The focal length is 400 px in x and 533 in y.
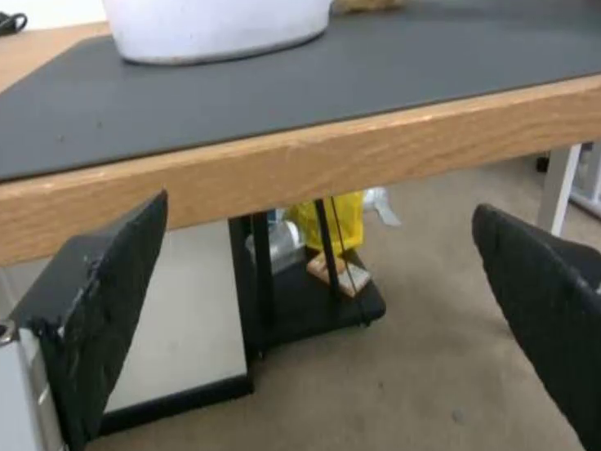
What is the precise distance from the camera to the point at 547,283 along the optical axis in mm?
96

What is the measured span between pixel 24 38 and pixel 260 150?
1.977 feet

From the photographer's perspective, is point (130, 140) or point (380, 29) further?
point (380, 29)

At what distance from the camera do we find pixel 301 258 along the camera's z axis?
55.09 inches

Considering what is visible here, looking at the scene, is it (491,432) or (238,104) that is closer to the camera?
(238,104)

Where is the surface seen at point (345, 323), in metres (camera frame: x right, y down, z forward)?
(0.133, 0.217, 1.186)

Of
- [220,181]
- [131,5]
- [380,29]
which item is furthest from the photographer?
[380,29]

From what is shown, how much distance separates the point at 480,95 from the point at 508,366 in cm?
108.4

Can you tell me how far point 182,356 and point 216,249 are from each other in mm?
251

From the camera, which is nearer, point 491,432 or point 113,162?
point 113,162

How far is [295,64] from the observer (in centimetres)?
27.8

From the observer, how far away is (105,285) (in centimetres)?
9.4

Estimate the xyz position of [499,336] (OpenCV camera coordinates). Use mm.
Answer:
(585, 244, 1183)

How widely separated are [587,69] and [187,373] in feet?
3.340

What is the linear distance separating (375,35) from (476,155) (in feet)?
0.571

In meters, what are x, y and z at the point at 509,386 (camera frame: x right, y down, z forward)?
(0.549, 0.319, 1.058)

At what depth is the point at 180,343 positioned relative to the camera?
1.017 metres

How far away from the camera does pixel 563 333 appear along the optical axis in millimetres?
92

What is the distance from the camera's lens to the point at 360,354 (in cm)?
116.0

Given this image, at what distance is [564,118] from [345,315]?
1019 mm

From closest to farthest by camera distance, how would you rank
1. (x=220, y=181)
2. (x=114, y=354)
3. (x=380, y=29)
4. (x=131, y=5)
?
(x=114, y=354) < (x=220, y=181) < (x=131, y=5) < (x=380, y=29)

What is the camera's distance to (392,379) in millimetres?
1095

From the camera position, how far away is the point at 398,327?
4.039 ft
